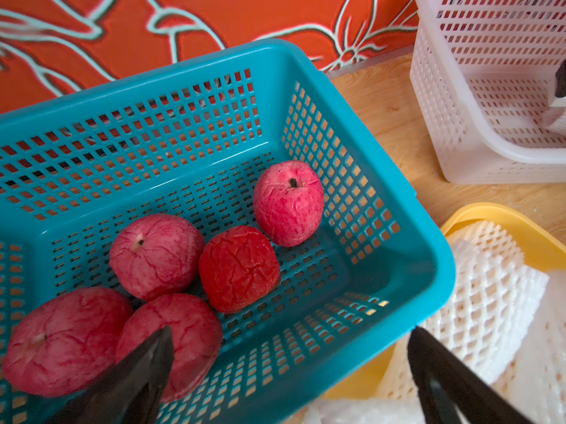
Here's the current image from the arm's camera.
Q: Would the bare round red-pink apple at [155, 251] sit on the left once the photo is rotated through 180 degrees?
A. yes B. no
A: B
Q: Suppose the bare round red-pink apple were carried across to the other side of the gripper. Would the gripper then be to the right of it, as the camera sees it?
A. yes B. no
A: B
